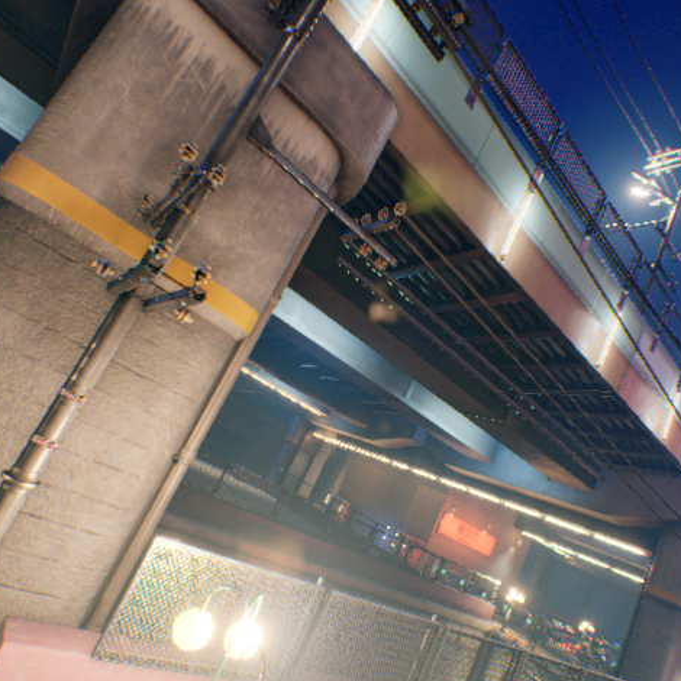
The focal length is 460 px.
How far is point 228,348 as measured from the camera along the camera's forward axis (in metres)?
6.54

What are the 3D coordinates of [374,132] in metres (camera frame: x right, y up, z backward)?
(0.55, 3.23, -7.63)

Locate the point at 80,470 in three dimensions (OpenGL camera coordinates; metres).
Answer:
(-3.10, -1.56, -5.48)

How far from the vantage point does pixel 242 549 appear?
15.9 metres

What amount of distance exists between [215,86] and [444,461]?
23870 mm

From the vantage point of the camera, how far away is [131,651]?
179 inches

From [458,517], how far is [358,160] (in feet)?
104

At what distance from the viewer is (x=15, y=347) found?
5171 mm

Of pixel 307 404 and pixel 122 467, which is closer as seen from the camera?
pixel 122 467

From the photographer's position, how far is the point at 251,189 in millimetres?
6582

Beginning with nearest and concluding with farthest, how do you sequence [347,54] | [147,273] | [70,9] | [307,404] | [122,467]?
[147,273]
[122,467]
[347,54]
[70,9]
[307,404]

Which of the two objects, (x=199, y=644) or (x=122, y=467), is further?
(x=122, y=467)

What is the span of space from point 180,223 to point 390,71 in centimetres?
626

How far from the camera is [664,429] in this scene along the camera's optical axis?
15191 mm

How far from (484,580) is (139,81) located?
3982 cm

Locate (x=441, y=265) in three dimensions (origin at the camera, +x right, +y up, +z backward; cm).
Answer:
(250, 179, -1161)

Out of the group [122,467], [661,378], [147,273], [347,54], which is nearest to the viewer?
[147,273]

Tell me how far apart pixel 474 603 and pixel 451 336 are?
55.6ft

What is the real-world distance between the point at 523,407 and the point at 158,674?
14.9m

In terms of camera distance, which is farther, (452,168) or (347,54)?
(452,168)

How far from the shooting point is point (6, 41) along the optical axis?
352 inches

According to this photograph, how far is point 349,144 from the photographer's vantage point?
7347 millimetres

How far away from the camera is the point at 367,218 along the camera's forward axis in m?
5.77
